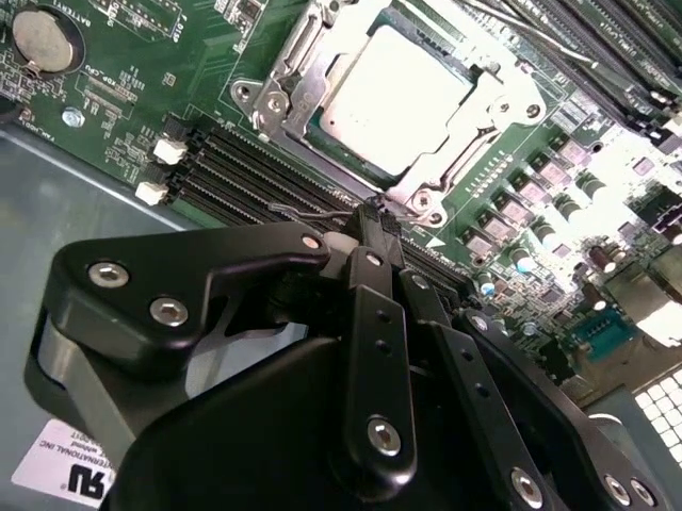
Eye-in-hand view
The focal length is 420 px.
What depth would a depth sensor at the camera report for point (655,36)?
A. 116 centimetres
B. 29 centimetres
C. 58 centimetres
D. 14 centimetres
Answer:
D
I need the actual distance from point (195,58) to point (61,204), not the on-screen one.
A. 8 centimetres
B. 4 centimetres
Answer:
A
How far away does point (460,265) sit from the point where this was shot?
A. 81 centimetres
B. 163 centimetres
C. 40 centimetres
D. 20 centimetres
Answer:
D
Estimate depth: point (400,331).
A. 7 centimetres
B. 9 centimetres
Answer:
B
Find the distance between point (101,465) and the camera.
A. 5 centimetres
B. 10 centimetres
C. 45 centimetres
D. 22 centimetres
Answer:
B
